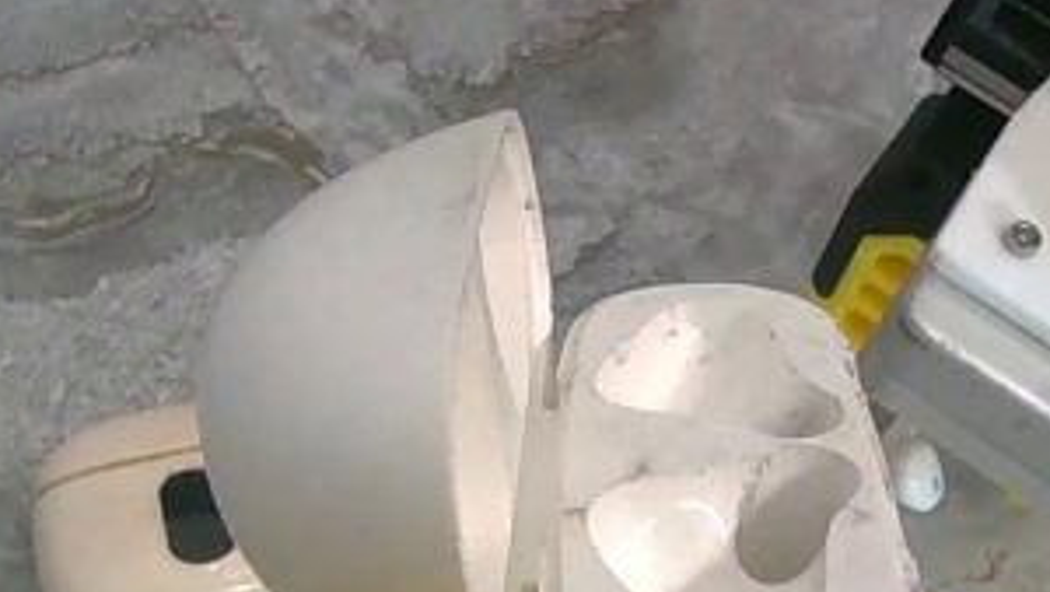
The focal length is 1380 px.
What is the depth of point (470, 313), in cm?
6.9
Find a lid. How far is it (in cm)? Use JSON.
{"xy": [372, 390], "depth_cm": 6.5}
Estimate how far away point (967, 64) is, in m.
0.24
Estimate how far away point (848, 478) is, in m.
0.07
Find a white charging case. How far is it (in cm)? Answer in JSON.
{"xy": [138, 558], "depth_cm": 24.1}
